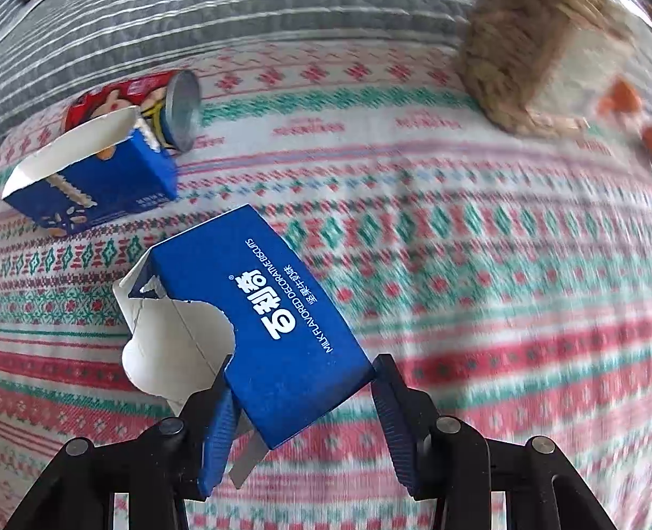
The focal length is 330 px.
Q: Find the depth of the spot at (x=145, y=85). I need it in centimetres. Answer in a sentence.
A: The scene depth at the spot at (x=145, y=85) is 13.6 centimeters.
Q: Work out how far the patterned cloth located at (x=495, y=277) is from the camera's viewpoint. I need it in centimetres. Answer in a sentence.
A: In camera coordinates, the patterned cloth located at (x=495, y=277) has a depth of 14.3 centimeters.
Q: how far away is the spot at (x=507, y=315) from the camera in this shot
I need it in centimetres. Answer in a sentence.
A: The z-distance from the camera to the spot at (x=507, y=315) is 13.6 centimeters.
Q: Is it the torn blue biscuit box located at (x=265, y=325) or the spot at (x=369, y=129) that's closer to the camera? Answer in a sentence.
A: From the camera's viewpoint, the closer of the torn blue biscuit box located at (x=265, y=325) and the spot at (x=369, y=129) is the torn blue biscuit box located at (x=265, y=325).
